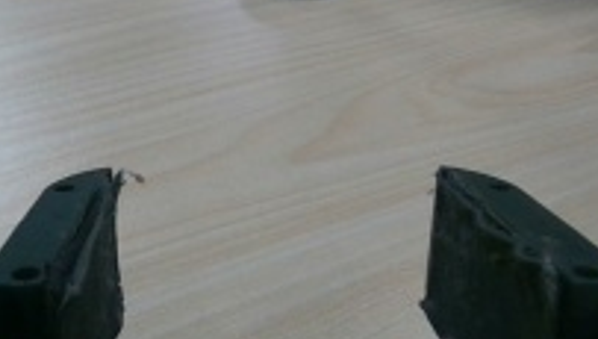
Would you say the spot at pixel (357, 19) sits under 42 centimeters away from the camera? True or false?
True.
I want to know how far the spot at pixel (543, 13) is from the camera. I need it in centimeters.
32.7 centimeters.
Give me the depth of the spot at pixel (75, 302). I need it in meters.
0.073 meters.
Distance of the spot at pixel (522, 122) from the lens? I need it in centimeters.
24.4 centimeters.
